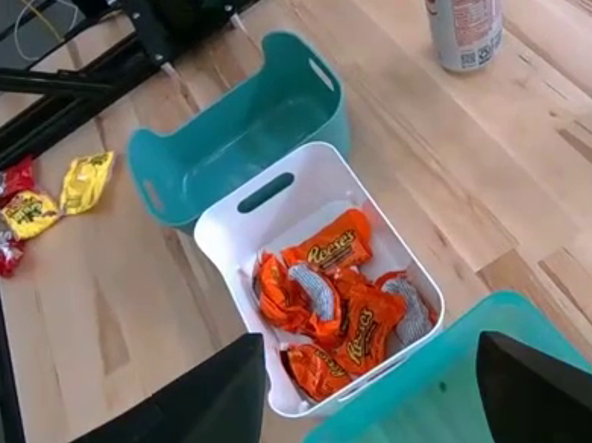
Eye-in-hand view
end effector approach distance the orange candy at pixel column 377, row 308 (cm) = 25.8
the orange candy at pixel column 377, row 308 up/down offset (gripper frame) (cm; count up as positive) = -11.0
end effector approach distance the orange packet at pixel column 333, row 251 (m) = 0.315
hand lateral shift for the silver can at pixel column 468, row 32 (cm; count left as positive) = -11.1
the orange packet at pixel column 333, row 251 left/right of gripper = left
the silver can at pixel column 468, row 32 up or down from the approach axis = up
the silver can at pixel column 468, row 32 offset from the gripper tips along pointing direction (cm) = 39.1
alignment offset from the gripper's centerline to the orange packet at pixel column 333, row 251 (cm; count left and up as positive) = [1.0, -8.1]
